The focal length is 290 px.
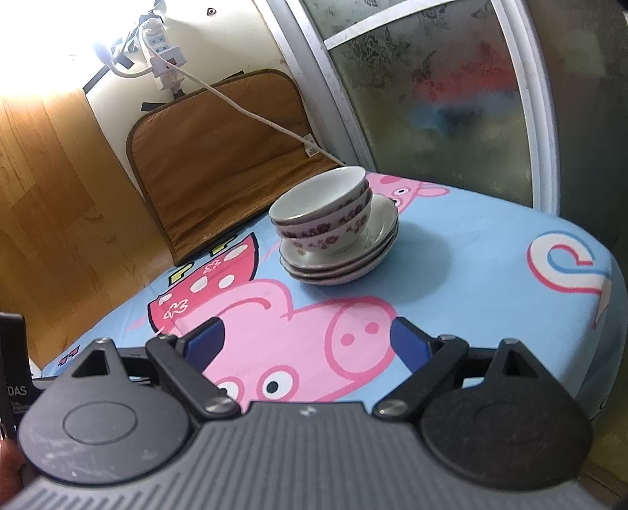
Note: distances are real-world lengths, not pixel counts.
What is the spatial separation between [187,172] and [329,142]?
0.317m

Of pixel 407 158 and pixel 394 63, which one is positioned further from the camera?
pixel 407 158

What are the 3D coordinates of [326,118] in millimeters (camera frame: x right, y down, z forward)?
(41, -298, 596)

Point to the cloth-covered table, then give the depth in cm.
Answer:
(491,275), 19.9 cm

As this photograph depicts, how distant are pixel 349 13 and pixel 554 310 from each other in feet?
1.727

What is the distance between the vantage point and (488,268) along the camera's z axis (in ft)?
0.671

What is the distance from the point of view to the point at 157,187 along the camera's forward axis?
503 mm

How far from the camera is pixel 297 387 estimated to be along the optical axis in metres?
0.195

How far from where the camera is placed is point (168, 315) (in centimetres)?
35.5

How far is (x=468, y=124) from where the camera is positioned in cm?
36.8

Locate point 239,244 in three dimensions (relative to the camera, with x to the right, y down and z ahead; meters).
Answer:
(-0.103, -0.016, 0.440)

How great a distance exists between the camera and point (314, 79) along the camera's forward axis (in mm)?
550

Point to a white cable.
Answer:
[251, 114]

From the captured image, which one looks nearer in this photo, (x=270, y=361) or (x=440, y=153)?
(x=270, y=361)

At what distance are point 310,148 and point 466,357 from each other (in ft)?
1.966

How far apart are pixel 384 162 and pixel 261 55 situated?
1.180 feet

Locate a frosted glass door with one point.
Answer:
(440,90)

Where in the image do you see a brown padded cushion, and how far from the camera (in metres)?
(220, 157), 0.537 metres

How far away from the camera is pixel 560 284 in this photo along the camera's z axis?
162mm

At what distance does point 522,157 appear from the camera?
12.49 inches
